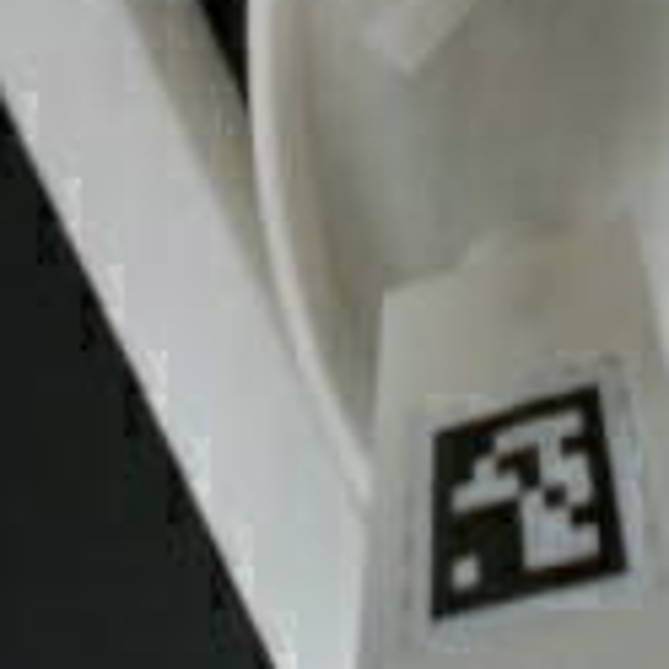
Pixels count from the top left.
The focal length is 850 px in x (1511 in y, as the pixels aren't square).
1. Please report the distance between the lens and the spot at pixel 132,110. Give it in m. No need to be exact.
It's roughly 0.13 m from the lens.
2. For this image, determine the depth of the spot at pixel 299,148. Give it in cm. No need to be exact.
About 14 cm.
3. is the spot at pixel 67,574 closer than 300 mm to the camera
Yep
